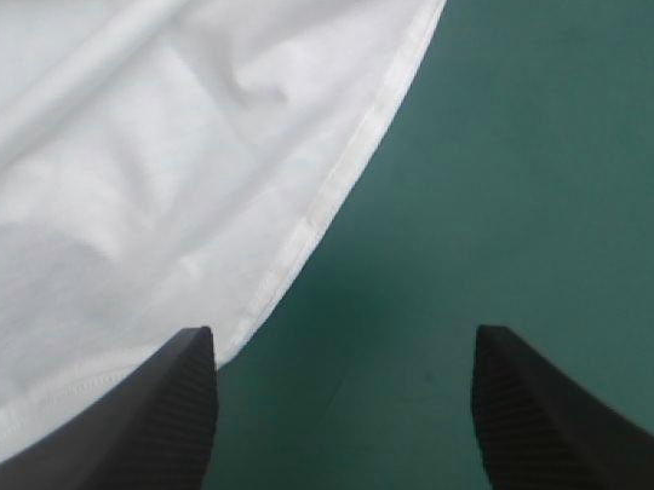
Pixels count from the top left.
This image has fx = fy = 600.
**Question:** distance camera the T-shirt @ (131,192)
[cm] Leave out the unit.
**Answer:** 23.2

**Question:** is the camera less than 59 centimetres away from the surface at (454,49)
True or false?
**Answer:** true

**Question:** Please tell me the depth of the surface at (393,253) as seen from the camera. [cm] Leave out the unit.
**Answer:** 24.2

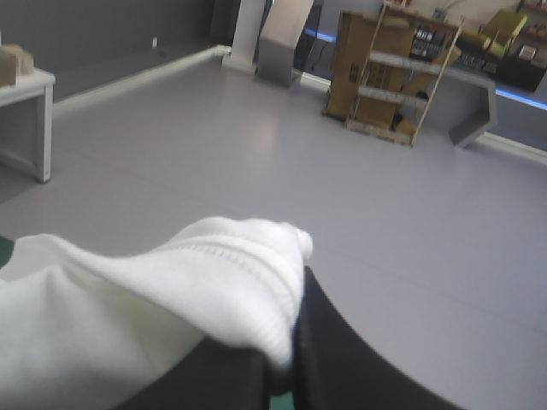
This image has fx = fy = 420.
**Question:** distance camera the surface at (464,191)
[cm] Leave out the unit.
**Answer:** 370.8

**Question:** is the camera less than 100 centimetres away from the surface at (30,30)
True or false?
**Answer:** false

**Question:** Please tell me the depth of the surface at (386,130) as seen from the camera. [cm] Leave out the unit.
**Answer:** 433.1

